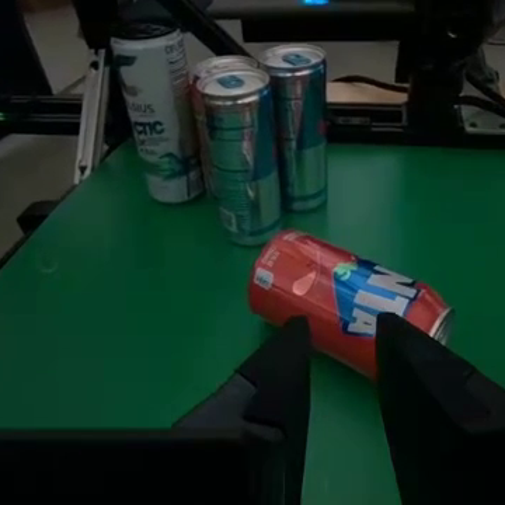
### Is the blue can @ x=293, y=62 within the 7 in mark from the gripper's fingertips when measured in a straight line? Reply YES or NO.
NO

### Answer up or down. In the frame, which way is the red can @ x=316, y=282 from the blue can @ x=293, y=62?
Down

